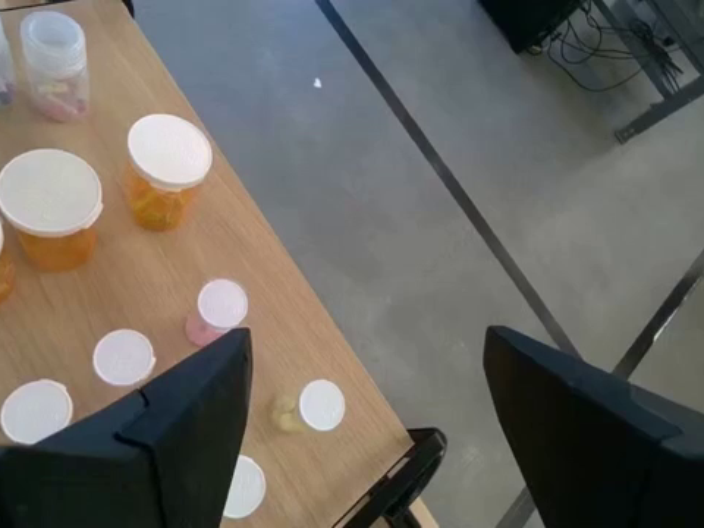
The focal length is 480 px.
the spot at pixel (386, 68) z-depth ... 1.95 m
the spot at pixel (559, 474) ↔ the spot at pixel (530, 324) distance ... 1.89 m
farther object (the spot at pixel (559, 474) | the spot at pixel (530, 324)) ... the spot at pixel (530, 324)
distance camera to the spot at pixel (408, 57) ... 2.03 m
